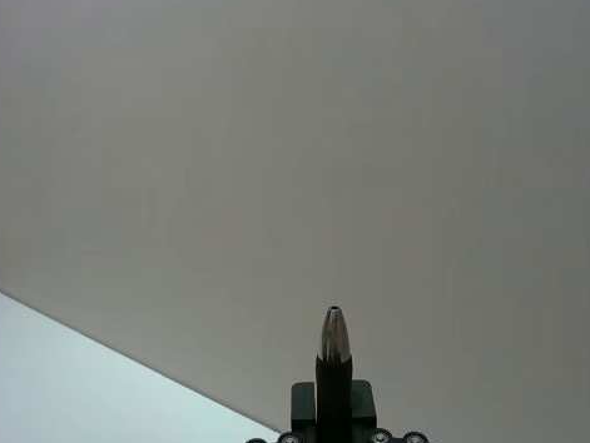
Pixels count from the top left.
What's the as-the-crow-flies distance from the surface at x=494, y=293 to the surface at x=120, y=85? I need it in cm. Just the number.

34.7

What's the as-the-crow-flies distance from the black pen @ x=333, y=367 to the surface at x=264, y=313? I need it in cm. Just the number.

28.6

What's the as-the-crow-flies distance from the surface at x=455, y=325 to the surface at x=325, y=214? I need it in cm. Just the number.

11.5

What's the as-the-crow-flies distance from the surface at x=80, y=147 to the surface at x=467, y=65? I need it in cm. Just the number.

39.2

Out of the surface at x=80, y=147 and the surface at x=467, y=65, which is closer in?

surface at x=467, y=65

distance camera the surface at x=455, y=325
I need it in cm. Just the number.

30.7

